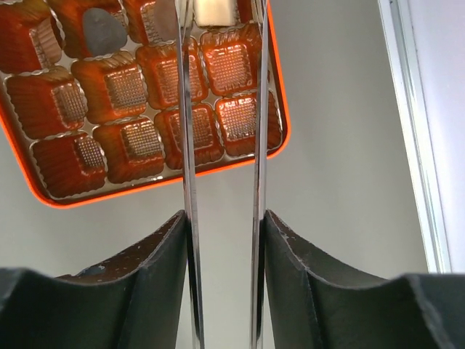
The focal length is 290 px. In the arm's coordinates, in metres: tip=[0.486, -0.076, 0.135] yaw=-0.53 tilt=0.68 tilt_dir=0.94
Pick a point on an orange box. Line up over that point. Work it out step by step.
Orange box: at (69, 171)
Going straight down, the gripper lands at: (217, 174)
Gap right in the picture ≈ -0.118 m
Gap up in the picture ≈ 0.008 m
Picture right, in the arm's axes = (cos(yaw), sin(yaw)) = (cos(-0.53), sin(-0.53)) = (0.863, -0.506)
Picture up, in the arm's axes = (-sin(yaw), cos(yaw)) = (0.506, 0.863)
Move = gap right × picture right + gap up × picture up = -0.118 × (0.863, -0.506) + 0.008 × (0.506, 0.863) = (-0.098, 0.067) m
Goal = tip + move = (0.486, -0.076) + (-0.098, 0.067) = (0.388, -0.009) m
Distance to move = √((-0.098)² + 0.067²) = 0.119 m
Already lined up (within 0.02 m)? 0.119 ≥ 0.02, so no
